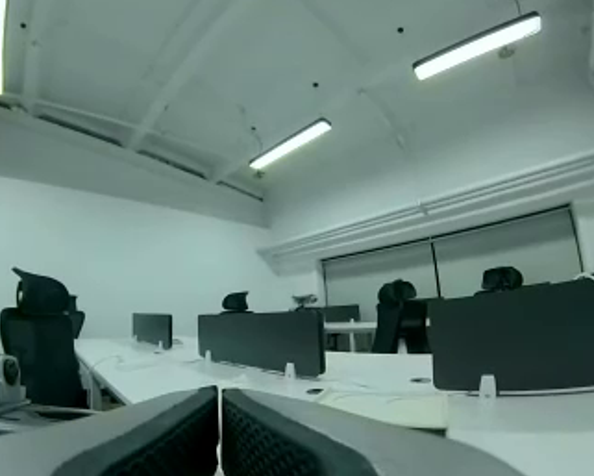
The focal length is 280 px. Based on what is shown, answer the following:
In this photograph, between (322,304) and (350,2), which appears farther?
(322,304)

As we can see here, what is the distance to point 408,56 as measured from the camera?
2.625 m

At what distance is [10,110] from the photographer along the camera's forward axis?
2045 mm

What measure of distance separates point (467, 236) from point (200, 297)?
3531 millimetres

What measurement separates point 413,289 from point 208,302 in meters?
2.510

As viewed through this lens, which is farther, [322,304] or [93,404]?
[322,304]

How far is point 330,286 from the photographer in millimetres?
4616

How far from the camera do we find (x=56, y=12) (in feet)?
4.815

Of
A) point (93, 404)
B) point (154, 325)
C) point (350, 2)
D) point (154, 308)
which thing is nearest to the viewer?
point (93, 404)

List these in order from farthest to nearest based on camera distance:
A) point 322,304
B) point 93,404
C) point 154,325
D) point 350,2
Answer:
point 322,304, point 350,2, point 154,325, point 93,404

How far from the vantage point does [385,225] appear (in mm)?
3707

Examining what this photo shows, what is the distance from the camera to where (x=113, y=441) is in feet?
0.161

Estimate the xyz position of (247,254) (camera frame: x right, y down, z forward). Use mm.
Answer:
(-784, 266, 4392)

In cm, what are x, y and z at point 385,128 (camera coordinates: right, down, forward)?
(123.1, -144.9, 372.8)

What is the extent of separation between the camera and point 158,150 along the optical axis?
3706 mm

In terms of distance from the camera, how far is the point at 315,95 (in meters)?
3.229

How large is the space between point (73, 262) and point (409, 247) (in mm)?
4289

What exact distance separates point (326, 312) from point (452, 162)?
8.402ft

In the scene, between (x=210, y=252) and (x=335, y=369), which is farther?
(x=210, y=252)

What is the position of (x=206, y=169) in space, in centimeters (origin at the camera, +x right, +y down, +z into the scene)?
(-142.6, -113.0, 427.4)

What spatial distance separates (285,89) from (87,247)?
295.4 centimetres

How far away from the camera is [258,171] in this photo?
3.704m

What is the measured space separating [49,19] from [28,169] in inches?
67.30
